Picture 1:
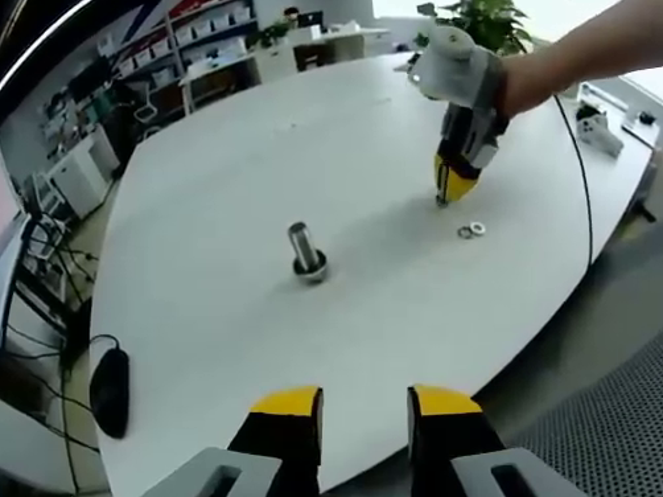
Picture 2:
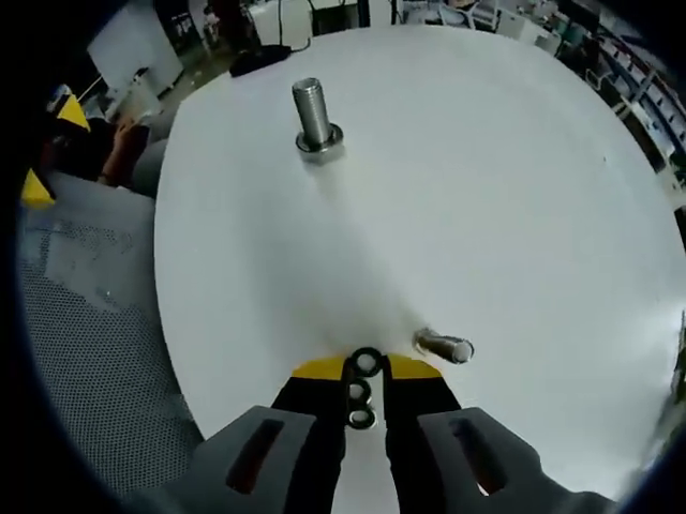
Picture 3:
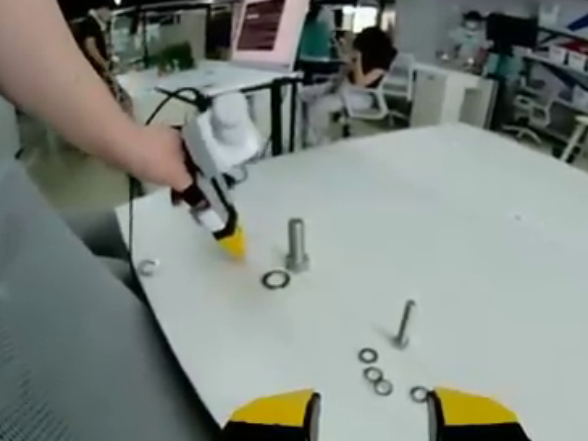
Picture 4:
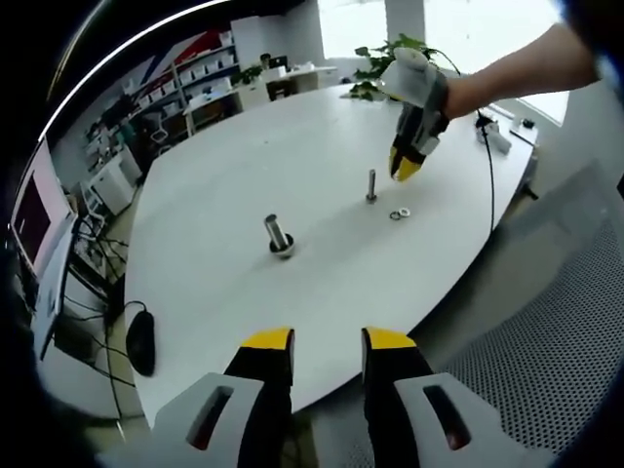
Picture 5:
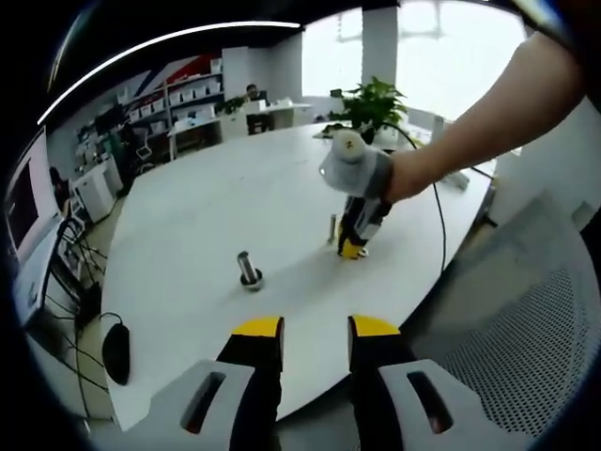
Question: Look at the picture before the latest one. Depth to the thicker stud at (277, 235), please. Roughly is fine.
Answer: 26 centimeters.

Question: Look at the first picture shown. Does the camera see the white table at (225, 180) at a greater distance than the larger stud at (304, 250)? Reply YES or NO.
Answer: YES.

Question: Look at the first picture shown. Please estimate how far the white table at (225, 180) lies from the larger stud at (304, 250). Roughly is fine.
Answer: Best guess: 30 centimeters.

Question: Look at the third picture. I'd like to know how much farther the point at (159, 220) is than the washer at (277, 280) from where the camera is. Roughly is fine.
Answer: Roughly 14 centimeters.

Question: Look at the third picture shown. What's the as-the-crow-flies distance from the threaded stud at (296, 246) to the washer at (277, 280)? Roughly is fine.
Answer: Looks like 5 centimeters.

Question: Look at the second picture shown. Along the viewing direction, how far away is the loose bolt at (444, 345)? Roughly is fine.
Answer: Approximately 8 centimeters.

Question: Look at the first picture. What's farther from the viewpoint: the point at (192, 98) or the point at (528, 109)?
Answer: I'd go with the point at (192, 98).

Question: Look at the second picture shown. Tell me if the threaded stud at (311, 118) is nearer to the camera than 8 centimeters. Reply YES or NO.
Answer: NO.

